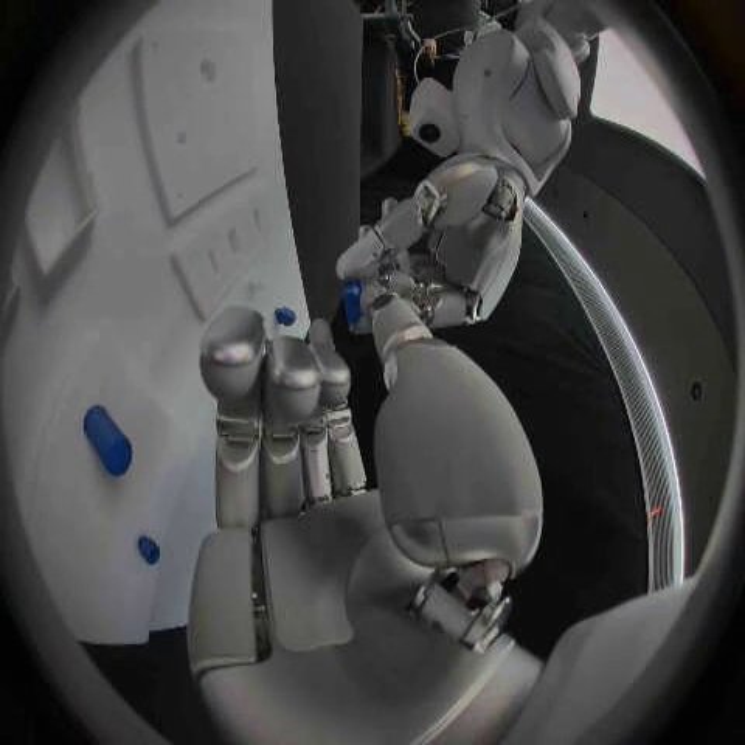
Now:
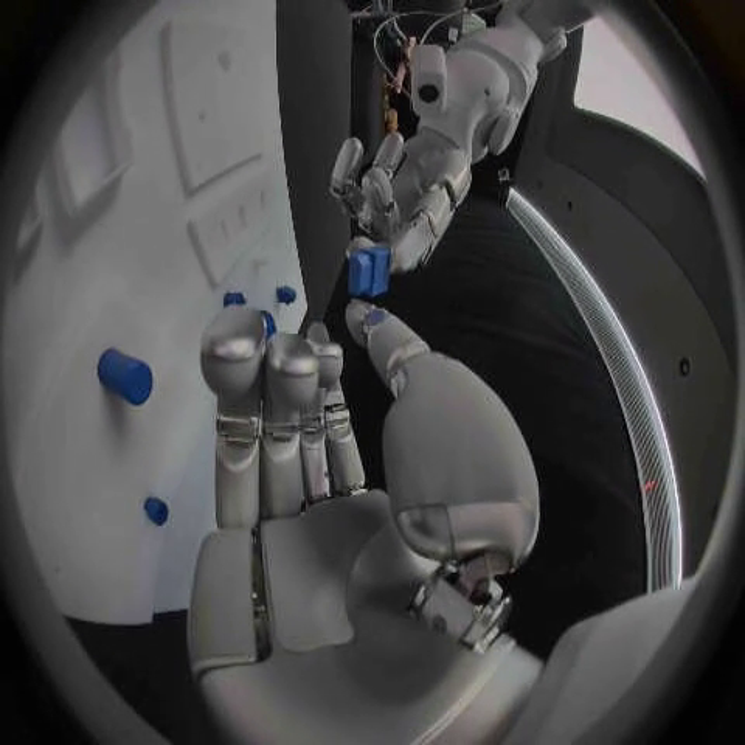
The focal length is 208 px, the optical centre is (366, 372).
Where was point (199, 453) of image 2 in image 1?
[191, 486]
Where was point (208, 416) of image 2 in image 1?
[200, 449]
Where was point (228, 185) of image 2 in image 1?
[216, 208]
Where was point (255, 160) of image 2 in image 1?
[248, 177]
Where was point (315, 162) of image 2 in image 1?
[321, 170]
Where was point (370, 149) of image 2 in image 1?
[383, 152]
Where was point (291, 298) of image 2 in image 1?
[290, 319]
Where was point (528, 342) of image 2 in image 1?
[539, 358]
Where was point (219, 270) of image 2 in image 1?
[207, 302]
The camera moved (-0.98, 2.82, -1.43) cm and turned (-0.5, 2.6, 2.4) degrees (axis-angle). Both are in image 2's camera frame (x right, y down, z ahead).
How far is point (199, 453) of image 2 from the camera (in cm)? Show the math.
Match in image 1: (191, 486)
Lens distortion: too large to triangulate
Depth ≈ 14.1 cm
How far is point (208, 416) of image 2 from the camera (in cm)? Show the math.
Match in image 1: (200, 449)
Lens distortion: too large to triangulate
Depth ≈ 15.3 cm
